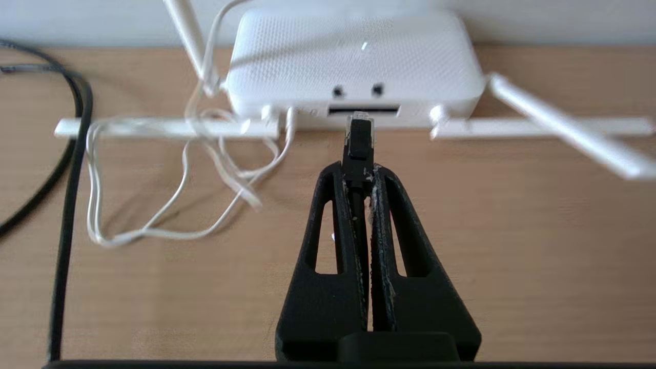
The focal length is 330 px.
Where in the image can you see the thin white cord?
[205,169]

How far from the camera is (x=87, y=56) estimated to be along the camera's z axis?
32.6 centimetres

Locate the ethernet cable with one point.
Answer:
[358, 139]

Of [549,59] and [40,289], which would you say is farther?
[549,59]

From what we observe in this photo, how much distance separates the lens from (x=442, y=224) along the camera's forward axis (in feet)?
0.799

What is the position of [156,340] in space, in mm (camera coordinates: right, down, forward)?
(-107, 95, 208)

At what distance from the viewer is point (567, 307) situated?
0.217 m

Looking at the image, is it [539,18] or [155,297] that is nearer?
[155,297]

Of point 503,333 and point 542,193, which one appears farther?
point 542,193

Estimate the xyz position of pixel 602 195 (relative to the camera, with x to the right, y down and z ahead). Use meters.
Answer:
(0.218, 0.005, 0.263)

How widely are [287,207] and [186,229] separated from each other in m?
0.072

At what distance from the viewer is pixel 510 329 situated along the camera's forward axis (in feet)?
0.688

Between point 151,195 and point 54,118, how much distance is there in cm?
13.3

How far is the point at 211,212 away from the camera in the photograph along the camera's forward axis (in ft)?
0.781

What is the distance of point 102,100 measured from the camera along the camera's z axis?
11.68 inches

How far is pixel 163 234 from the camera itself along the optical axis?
229mm

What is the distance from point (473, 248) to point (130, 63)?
34.5 cm

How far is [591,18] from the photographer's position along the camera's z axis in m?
0.356

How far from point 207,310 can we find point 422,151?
0.193 metres
